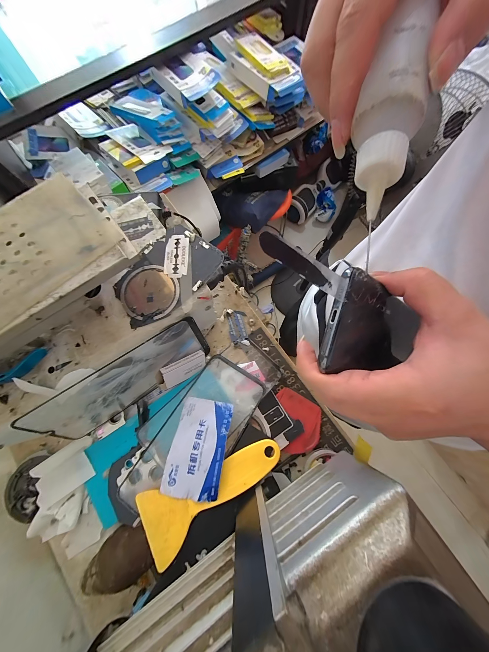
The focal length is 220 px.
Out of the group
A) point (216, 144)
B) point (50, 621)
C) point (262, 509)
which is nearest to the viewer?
point (262, 509)

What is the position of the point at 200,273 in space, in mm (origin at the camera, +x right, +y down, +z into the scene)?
(-40, -48, 204)

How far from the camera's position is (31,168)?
86.7 centimetres

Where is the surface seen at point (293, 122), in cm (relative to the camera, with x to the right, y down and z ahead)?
(19.5, -81.7, 88.3)

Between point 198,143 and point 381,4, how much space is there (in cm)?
86.7

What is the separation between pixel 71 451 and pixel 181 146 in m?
0.919

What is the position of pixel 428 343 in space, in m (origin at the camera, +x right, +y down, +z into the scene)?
(0.112, 0.011, 0.134)

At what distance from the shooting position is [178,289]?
19.9 centimetres

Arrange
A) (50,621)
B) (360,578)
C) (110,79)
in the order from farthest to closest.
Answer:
(110,79) > (50,621) > (360,578)

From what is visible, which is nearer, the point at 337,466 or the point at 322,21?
the point at 322,21

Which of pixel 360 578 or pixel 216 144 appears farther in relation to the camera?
pixel 216 144

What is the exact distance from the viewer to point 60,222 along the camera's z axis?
0.513 feet

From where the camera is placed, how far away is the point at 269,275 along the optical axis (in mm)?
1402

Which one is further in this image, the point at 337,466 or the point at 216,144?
the point at 216,144

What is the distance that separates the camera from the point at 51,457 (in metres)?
0.228

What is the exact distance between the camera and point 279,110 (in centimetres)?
82.4

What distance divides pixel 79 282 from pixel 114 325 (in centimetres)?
5.5

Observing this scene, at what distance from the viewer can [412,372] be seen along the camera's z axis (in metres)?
0.124

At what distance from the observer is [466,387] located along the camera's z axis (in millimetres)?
119

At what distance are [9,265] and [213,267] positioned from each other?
142 millimetres

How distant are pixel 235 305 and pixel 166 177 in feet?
2.352

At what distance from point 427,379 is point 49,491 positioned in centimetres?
32.6

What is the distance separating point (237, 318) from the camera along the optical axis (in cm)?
27.7
